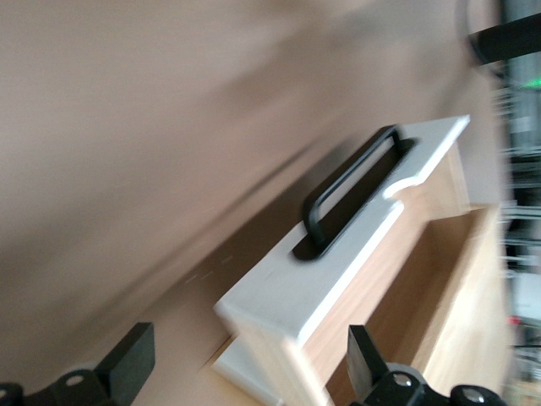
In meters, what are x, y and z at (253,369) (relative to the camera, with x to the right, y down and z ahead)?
(-0.021, 0.168, 0.337)

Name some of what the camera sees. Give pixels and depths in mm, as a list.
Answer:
- handle (357, 161): 278 mm

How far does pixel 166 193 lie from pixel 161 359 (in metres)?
0.166

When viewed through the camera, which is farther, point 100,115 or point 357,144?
point 357,144

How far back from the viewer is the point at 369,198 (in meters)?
0.280

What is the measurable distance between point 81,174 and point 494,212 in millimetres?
440

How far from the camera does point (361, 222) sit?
256mm

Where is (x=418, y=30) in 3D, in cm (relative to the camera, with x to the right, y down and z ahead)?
(30.6, -37.1, 68.6)

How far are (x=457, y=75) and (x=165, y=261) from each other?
0.899m

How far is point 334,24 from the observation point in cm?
48.9

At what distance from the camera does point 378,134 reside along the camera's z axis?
313 millimetres

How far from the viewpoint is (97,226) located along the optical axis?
27.8 centimetres

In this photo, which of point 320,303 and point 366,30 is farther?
point 366,30

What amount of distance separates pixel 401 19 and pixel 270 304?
2.131 ft

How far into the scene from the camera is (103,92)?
276 millimetres

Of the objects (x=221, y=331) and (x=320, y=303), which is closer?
(x=320, y=303)

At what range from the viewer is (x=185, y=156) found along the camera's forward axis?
0.332 meters

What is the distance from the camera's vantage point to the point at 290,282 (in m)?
0.229
